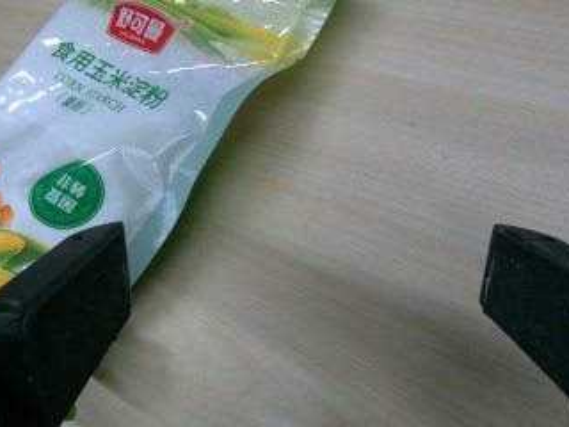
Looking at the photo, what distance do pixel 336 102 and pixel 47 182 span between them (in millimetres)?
116

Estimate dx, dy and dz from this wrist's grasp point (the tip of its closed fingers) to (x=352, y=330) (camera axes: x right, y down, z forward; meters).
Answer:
(0.018, 0.034, 0.021)

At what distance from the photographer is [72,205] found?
13.4 centimetres

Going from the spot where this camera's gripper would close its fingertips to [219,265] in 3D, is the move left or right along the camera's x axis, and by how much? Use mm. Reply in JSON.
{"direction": "left", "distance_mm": 31}

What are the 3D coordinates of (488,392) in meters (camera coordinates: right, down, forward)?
(0.061, 0.054, 0.118)

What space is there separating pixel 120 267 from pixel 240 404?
0.081 meters

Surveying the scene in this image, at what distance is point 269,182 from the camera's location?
0.521 feet

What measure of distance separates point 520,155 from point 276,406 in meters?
0.120

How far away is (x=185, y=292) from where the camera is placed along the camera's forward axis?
0.157 metres

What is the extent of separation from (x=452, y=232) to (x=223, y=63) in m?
0.111

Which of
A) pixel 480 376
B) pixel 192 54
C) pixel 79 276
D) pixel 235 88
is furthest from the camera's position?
pixel 192 54

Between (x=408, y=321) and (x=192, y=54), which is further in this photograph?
(x=192, y=54)

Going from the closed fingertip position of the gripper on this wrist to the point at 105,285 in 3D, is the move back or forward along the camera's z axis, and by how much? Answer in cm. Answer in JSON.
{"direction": "back", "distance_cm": 3.5}

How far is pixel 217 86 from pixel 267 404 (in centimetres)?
12.3

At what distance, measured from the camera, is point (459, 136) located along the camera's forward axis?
0.141 metres

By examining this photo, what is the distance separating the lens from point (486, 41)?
0.483 feet

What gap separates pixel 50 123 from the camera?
0.157m

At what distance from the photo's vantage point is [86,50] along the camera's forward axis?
0.177 metres

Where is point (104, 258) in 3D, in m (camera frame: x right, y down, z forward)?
(-0.037, 0.009, 0.077)

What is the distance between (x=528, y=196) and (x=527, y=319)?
6.5cm

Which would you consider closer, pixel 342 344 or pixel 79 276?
pixel 79 276

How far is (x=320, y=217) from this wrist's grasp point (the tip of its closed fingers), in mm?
37

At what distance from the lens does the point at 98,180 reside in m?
0.136

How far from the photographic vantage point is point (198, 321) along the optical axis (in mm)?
152

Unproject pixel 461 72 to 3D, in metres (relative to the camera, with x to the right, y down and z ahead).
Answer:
(0.066, -0.053, 0.147)

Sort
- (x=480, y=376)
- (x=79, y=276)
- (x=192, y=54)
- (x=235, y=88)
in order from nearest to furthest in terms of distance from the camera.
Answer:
(x=79, y=276) < (x=480, y=376) < (x=235, y=88) < (x=192, y=54)
